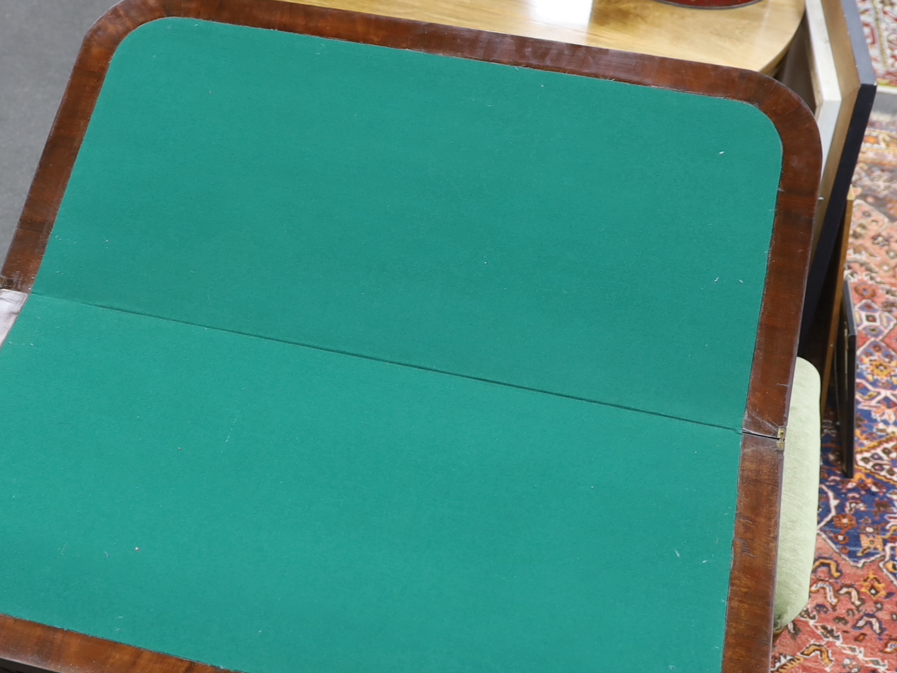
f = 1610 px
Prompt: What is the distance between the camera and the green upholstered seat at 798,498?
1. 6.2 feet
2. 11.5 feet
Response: 1.

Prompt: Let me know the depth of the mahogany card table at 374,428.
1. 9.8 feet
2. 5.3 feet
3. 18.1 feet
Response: 2.

